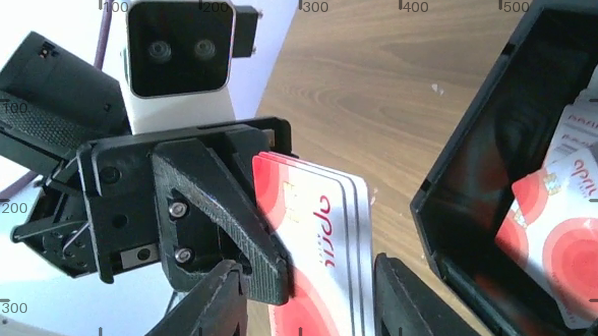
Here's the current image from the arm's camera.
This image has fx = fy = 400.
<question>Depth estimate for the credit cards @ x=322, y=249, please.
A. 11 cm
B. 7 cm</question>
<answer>A</answer>
